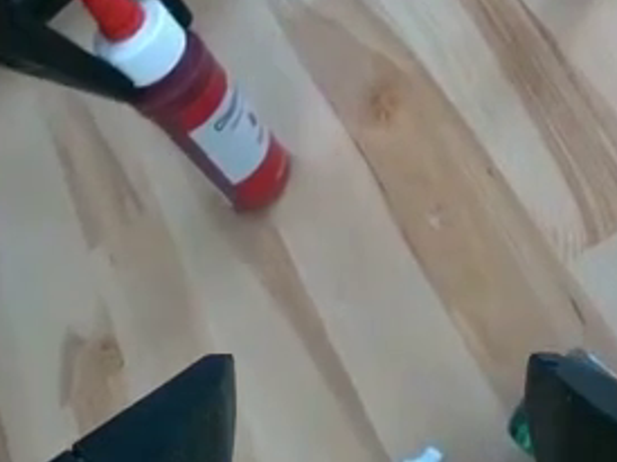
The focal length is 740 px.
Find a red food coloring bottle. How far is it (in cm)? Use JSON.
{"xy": [188, 100], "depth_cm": 24.8}
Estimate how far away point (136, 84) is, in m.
0.238
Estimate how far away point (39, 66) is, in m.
0.216
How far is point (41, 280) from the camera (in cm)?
36.0
